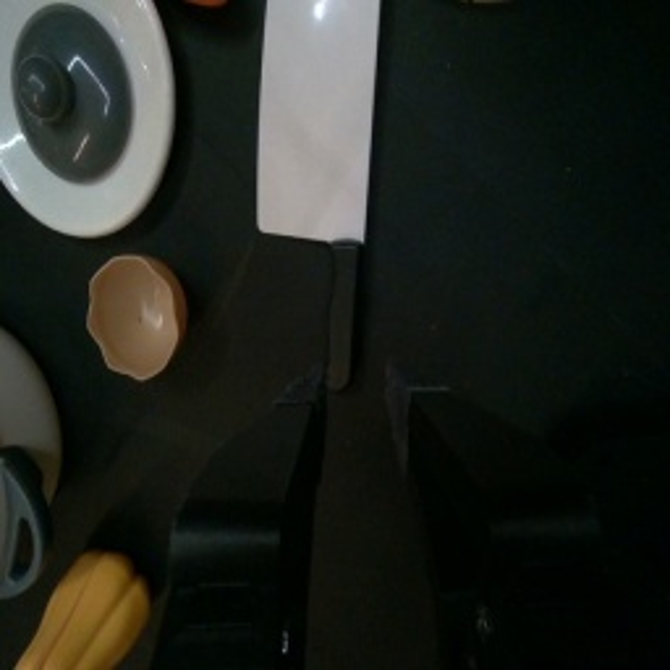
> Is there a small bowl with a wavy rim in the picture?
Yes
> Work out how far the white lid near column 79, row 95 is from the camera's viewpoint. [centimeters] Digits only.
18.4
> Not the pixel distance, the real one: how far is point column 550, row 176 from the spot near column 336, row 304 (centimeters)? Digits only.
10.7
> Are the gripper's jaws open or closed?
Open
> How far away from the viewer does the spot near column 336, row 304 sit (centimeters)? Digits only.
20.3
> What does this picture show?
A black gripper reaches toward the handle of a cleaver on a dark surface, with a small tan scalloped bowl, a white and grey lid-like item with a knob, and a ridged yellow object to the left.
